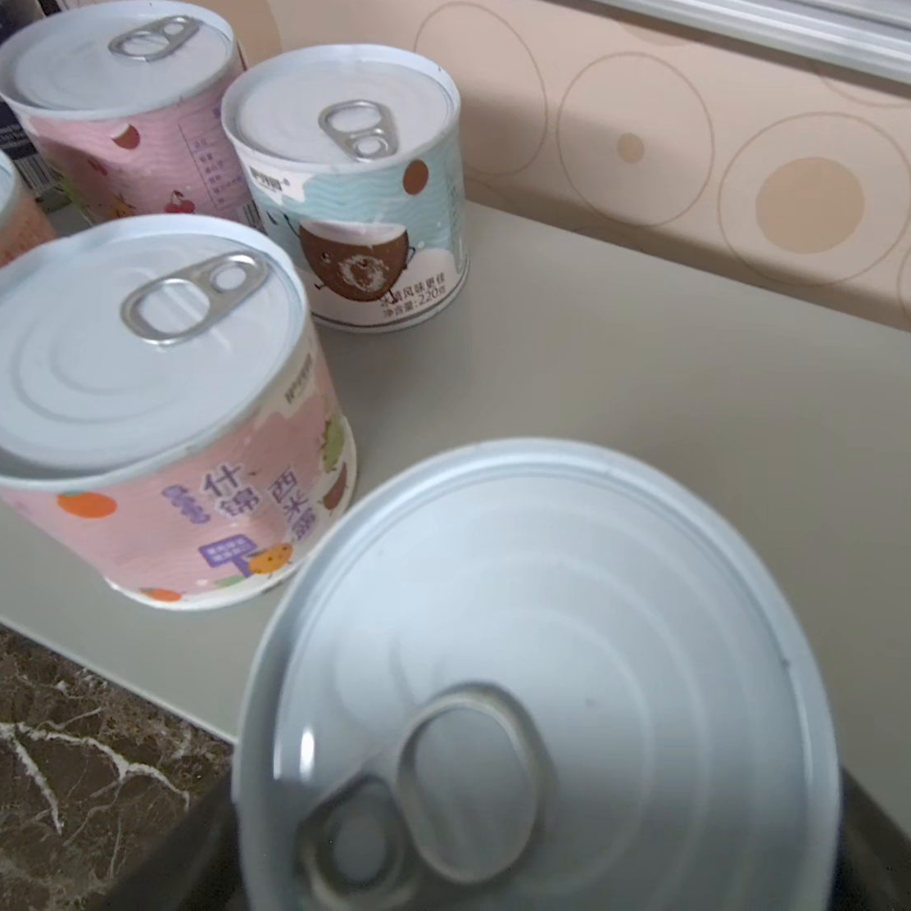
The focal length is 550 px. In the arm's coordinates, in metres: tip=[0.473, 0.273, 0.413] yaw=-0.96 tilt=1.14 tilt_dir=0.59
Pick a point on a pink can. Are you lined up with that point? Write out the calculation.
Pink can: pixel (125, 390)
Going straight down, the gripper lands at: (517, 768)
Gap right in the picture ≈ -0.082 m
Gap up in the picture ≈ 0.054 m
Picture right, in the arm's axes = (cos(yaw), sin(yaw)) = (cos(-0.96), sin(-0.96)) = (0.574, -0.819)
Picture up, in the arm's axes = (-sin(yaw), cos(yaw)) = (0.819, 0.574)
Move = gap right * picture right + gap up * picture up = -0.082 * (0.574, -0.819) + 0.054 * (0.819, 0.574) = (-0.003, 0.098) m
Target = tip + move = (0.473, 0.273) + (-0.003, 0.098) = (0.470, 0.371) m
Length of the move = sqrt((-0.003)^2 + 0.098^2) = 0.098 m
Lined up (within 0.02 m)? 0.098 >= 0.02, so no
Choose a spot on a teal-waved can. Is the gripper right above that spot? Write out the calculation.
Teal-waved can: pixel (344, 117)
Going straight down, the gripper lands at: (517, 768)
Gap right in the picture ≈ -0.059 m
Gap up in the picture ≈ 0.158 m
Picture right, in the arm's axes = (cos(yaw), sin(yaw)) = (cos(-0.96), sin(-0.96)) = (0.574, -0.819)
Picture up, in the arm's axes = (-sin(yaw), cos(yaw)) = (0.819, 0.574)
Move = gap right * picture right + gap up * picture up = -0.059 * (0.574, -0.819) + 0.158 * (0.819, 0.574) = (0.096, 0.139) m
Target = tip + move = (0.473, 0.273) + (0.096, 0.139) = (0.569, 0.412) m
Length of the move = sqrt(0.096^2 + 0.139^2) = 0.169 m
Lined up (within 0.02 m)? 0.169 >= 0.02, so no
